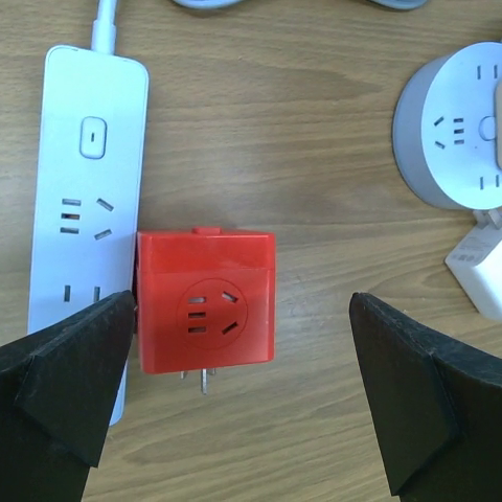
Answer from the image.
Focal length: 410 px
Input: Distance from the end of the fingers to the white power strip at [95, 93], please.
Output: 11.5 cm
Input: Distance from the end of the fingers to the red cube socket at [205, 279], please.
Output: 2.9 cm
